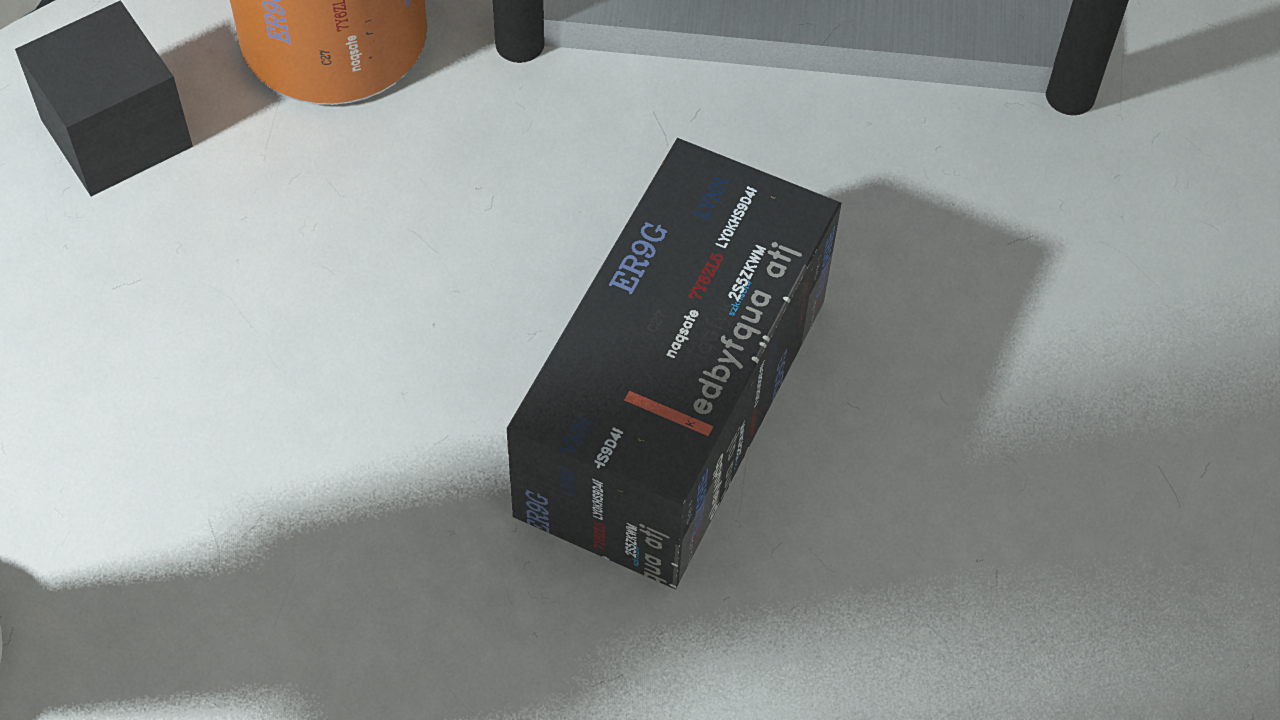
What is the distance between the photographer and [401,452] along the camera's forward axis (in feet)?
2.41

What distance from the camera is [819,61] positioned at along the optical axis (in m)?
0.82

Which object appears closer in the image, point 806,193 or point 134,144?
point 806,193

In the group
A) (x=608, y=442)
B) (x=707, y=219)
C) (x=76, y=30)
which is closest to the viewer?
(x=608, y=442)

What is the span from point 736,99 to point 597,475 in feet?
0.70

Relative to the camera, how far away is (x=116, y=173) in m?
0.79

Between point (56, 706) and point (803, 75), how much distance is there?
1.211 ft

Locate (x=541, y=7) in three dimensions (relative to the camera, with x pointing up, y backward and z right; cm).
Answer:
(13.6, -80.7, -3.8)

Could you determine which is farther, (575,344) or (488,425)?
(488,425)

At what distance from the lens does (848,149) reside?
80.7cm

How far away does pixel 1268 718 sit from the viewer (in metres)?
0.69

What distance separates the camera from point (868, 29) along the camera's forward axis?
81.8 centimetres

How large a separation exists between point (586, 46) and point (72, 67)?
7.78 inches

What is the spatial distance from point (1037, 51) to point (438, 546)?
30.5 centimetres

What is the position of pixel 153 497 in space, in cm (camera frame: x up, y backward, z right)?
(-4.8, -72.5, -16.9)

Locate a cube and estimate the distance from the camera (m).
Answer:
[105, 97], 0.759 m

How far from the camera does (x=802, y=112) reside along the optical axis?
816 millimetres

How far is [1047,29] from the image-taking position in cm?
81.9
